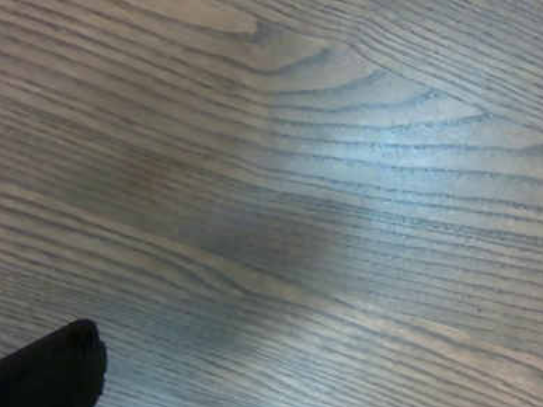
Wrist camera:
Query: Which lies at a shorter distance from the camera: the spot at <31, 355> or the spot at <125, 143>? Use a full sentence.
Result: Measured from the camera, the closer of the spot at <31, 355> and the spot at <125, 143> is the spot at <31, 355>.
Query: Tell me the distance between the camera and the spot at <181, 265>. Use cm. Use a full sentence.
Result: In this image, the depth of the spot at <181, 265> is roughly 25 cm.
Query: Distance of the spot at <357, 284> from the lens (cm)? Use a full sentence.
Result: Seen from the camera, the spot at <357, 284> lies at a depth of 25 cm.
